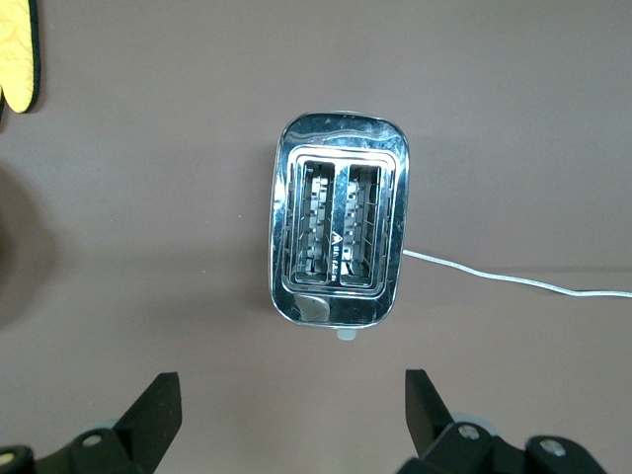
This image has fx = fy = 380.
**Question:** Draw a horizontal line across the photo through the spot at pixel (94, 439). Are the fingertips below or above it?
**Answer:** In the photo, the fingertips are above the spot at pixel (94, 439).

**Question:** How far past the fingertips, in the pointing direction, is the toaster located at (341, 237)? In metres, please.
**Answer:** Around 0.286 metres to go.

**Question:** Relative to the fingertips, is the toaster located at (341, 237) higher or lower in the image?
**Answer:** The toaster located at (341, 237) is higher in the image.

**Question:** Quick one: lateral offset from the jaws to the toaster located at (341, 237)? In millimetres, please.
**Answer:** 40 millimetres right or so.

